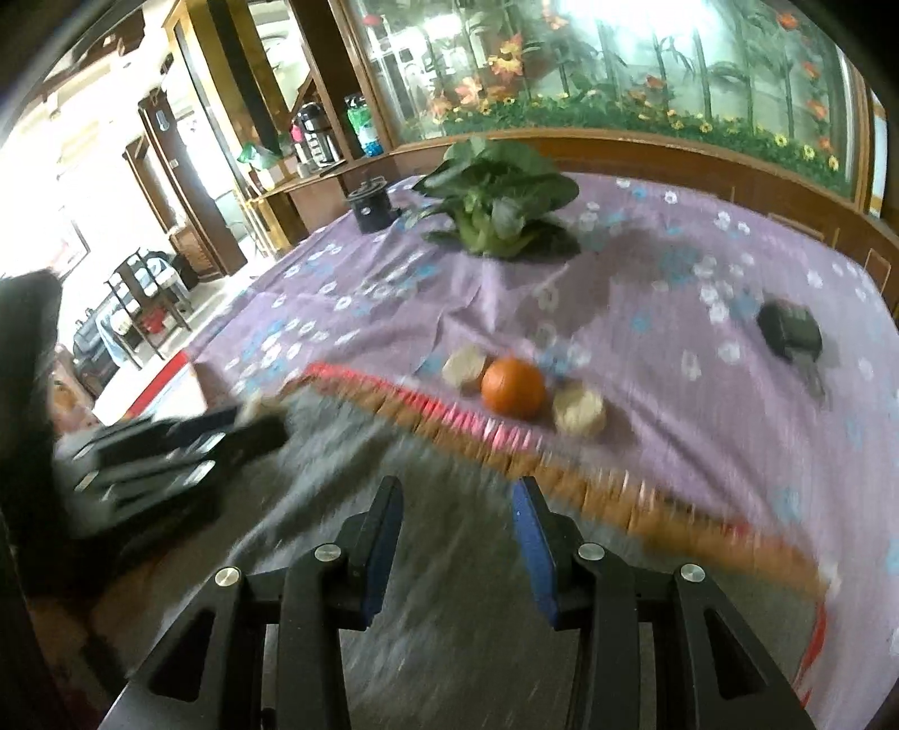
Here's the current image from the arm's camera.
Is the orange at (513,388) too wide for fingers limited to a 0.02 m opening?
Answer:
yes
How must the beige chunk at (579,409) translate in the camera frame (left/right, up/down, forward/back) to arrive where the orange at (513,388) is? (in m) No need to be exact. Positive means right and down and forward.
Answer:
-0.03, -0.01, 0.01
